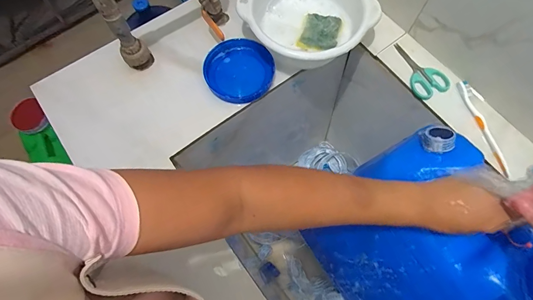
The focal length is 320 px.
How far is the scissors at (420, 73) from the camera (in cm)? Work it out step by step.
Opposite edges: (394, 47), (451, 83)
Actual span parallel to the image plane ≈ 12.3 cm
Span in the image = √((451 - 394)² + (83 - 47)²) = 67 px
Distance = focal length × actual span / span in the image = 320 × 12.3 / 67 = 58.7 cm
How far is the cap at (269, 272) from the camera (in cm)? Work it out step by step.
Opposite edges: (263, 264), (274, 279)
Actual span parallel to the image plane ≈ 5.0 cm
Span in the image = √((274 - 263)² + (279 - 264)²) = 19 px
Distance = focal length × actual span / span in the image = 320 × 5.0 / 19 = 84.2 cm
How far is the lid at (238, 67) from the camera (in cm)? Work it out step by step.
Opposite edges: (202, 70), (275, 70)
Actual span parallel to the image plane ≈ 13.1 cm
Span in the image = 275 - 202 = 73 px
Distance = focal length × actual span / span in the image = 320 × 13.1 / 73 = 57.4 cm
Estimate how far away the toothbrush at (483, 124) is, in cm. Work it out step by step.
Opposite edges: (458, 81), (510, 177)
Actual span parallel to the image plane ≈ 18.2 cm
Span in the image = √((510 - 458)² + (177 - 81)²) = 109 px
Distance = focal length × actual span / span in the image = 320 × 18.2 / 109 = 53.4 cm
